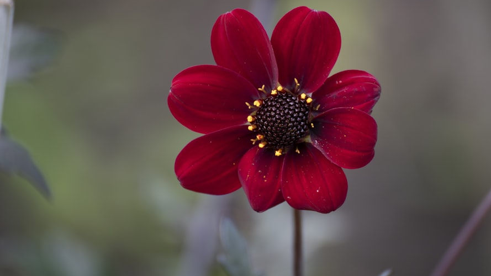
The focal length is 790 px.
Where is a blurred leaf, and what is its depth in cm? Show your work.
Position in the image: (31, 51)
Edge pixels: (8, 74), (53, 31)
Span in the image = √((53 − 8)² + (74 − 31)²) = 62 px
Physical span ≈ 2.4 cm
Distance from the camera = focal length × physical span / span in the image = 790 × 2.4 / 62 = 30.6 cm
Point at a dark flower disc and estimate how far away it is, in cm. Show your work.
Position in the image: (282, 120)
Edge pixels: (269, 146), (294, 95)
Span in the image = √((294 − 269)² + (146 − 95)²) = 57 px
Physical span ≈ 1.8 cm
Distance from the camera = focal length × physical span / span in the image = 790 × 1.8 / 57 = 24.9 cm
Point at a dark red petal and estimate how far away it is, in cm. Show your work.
Position in the image: (210, 97)
Edge pixels: (167, 99), (258, 97)
Span in the image = √((258 − 167)² + (99 − 97)²) = 91 px
Physical span ≈ 2.8 cm
Distance from the camera = focal length × physical span / span in the image = 790 × 2.8 / 91 = 24.3 cm
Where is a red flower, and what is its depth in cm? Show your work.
Position in the image: (275, 112)
Edge pixels: (179, 73), (373, 155)
Span in the image = √((373 − 179)² + (155 − 73)²) = 211 px
Physical span ≈ 6.4 cm
Distance from the camera = focal length × physical span / span in the image = 790 × 6.4 / 211 = 24.0 cm
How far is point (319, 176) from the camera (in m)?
0.236
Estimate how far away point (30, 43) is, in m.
0.300
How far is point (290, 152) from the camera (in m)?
0.251
